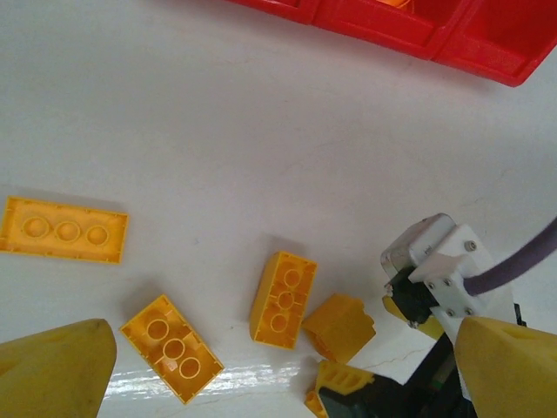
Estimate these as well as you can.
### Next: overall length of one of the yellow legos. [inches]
Measured end to end, the yellow legos is approximately 2.5 inches.

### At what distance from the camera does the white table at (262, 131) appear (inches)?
In camera coordinates, the white table has a depth of 10.4 inches.

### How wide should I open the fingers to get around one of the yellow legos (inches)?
Width-wise, one of the yellow legos comes in at 1.4 inches.

